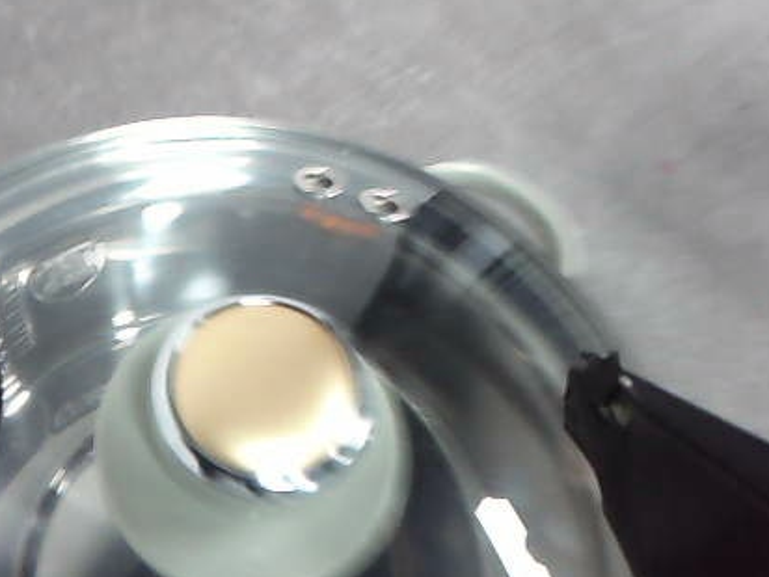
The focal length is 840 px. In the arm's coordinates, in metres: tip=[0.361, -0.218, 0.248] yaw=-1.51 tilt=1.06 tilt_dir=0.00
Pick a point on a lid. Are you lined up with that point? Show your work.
Lid: pixel (285, 362)
Going straight down, the gripper lands at: (266, 504)
Error right in the image ~ 0.003 m
Error up in the image ~ 0.029 m
Image right, in the arm's axes = (cos(yaw), sin(yaw)) = (cos(-1.51), sin(-1.51)) = (0.061, -0.998)
Image up, in the arm's axes = (-sin(yaw), cos(yaw)) = (0.998, 0.061)
Move = error right * image right + error up * image up = 0.003 * (0.061, -0.998) + 0.029 * (0.998, 0.061) = (0.029, -0.001) m
New position = tip + move = (0.361, -0.218) + (0.029, -0.001) = (0.390, -0.219) m
Distance to move = sqrt(0.029**2 + (-0.001)**2) = 0.029 m
Lined up (within 0.02 m)? 0.029 >= 0.02, so no
